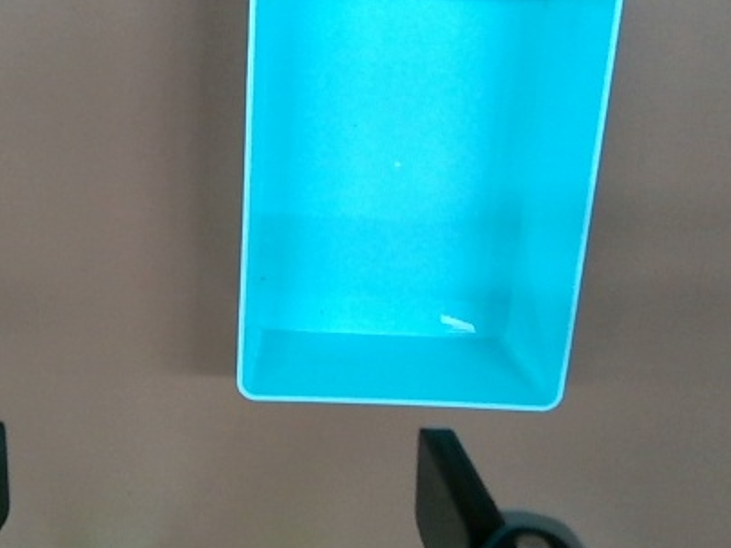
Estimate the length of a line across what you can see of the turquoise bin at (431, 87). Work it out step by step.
Actual span ≈ 26.7 cm
Opposite edges: (245, 171), (594, 186)
Span in pixels = sqrt((594 - 245)^2 + (186 - 171)^2) = 349 px
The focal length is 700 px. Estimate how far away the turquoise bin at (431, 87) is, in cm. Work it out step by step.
Depth = focal length * actual span / span in pixels = 700 * 26.7 / 349 = 53.6 cm
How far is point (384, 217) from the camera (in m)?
0.597
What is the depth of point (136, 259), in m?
0.609
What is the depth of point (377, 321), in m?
0.616
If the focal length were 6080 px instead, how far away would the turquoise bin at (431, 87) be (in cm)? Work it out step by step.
Depth = focal length * actual span / span in pixels = 6080 * 26.7 / 349 = 465.1 cm
